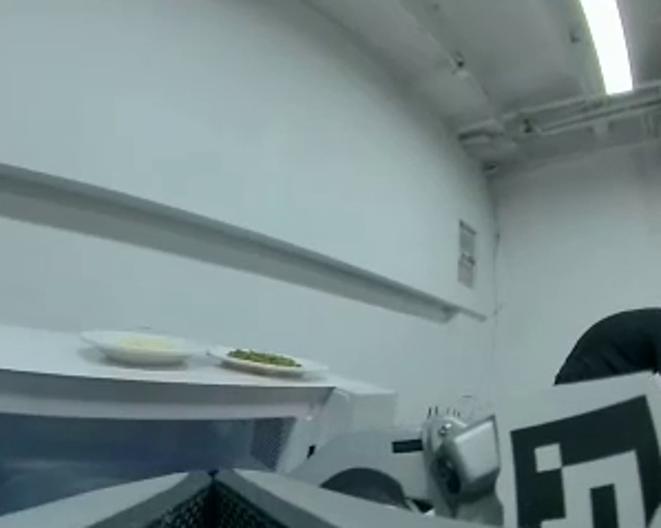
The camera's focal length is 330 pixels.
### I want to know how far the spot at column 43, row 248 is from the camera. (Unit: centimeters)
94.7 cm

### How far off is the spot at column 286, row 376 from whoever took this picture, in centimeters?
33.2 cm

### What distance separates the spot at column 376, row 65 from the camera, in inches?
96.4 in

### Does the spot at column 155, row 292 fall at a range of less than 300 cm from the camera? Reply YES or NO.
YES

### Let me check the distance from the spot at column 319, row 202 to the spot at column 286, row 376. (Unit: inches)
61.4 in

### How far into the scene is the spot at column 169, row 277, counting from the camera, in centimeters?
131.5 cm

